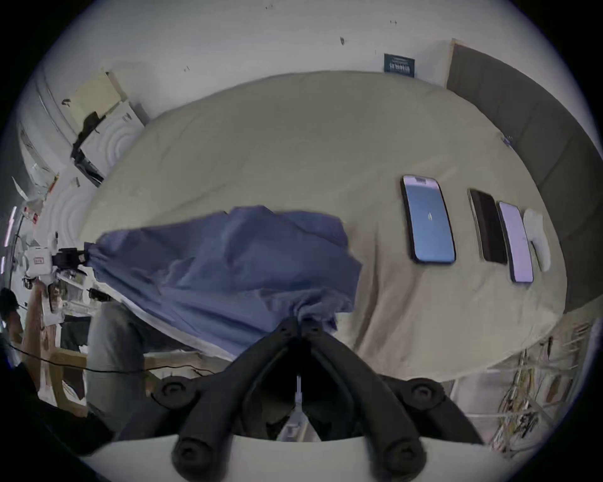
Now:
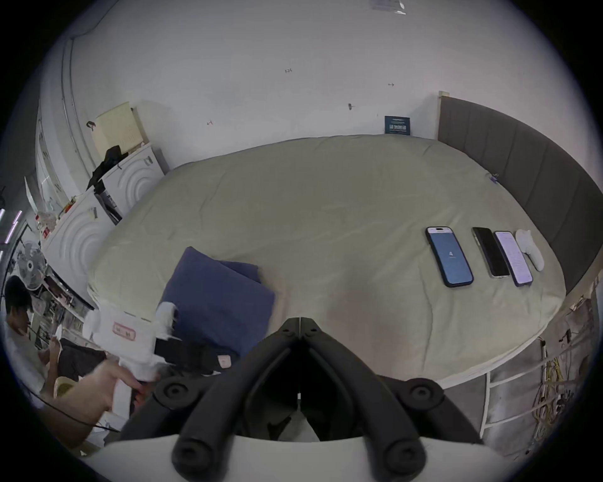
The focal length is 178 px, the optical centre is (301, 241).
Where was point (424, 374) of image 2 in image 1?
hidden
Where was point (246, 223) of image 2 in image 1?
[193, 169]
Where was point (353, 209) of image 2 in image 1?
[309, 147]
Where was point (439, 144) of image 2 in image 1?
[446, 91]
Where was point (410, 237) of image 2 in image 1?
[377, 185]
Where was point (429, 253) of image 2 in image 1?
[398, 210]
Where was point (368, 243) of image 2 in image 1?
[314, 188]
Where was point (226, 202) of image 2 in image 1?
[184, 148]
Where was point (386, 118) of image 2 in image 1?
[386, 56]
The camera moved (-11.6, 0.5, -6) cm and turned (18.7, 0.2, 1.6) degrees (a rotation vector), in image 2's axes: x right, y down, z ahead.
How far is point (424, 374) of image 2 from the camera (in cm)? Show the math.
Match in image 1: hidden, so can't triangulate
Estimated depth ≈ 16.5 cm
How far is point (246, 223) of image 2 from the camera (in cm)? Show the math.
Match in image 1: (193, 169)
Lens distortion: too large to triangulate
Estimated depth ≈ 44.3 cm
